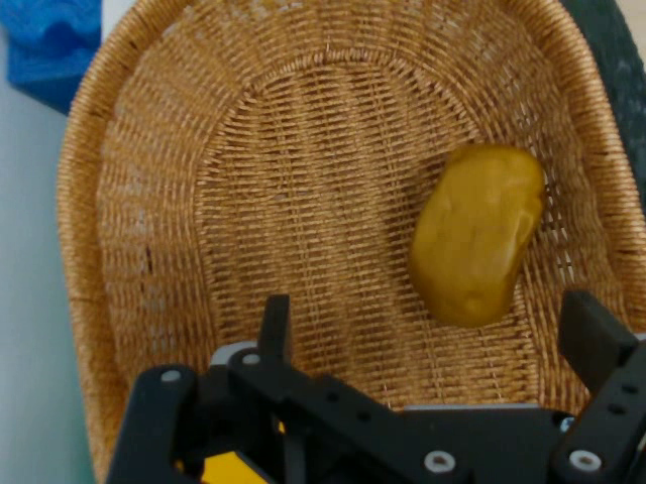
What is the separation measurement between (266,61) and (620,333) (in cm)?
27.1

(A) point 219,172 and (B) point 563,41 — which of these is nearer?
(B) point 563,41

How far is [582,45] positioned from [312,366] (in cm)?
20.8

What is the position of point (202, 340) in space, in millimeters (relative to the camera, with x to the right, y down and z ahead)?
(-69, 56, 347)

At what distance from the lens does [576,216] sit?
30.0 centimetres

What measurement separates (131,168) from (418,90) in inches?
6.60

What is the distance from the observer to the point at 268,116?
1.196 feet

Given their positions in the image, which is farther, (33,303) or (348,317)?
(33,303)

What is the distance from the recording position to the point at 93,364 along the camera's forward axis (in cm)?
29.4

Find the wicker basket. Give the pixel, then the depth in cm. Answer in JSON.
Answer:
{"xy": [132, 231], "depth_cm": 33.9}

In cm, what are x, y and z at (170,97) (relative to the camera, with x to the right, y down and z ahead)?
(-8.7, -8.2, 34.9)

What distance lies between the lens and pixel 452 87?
0.347 m

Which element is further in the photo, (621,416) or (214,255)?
(214,255)

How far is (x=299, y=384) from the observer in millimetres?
122

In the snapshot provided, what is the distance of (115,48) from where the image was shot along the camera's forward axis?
0.309 meters

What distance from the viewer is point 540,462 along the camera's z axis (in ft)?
0.334

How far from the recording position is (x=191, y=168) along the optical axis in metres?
0.363

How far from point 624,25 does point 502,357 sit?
0.181 meters
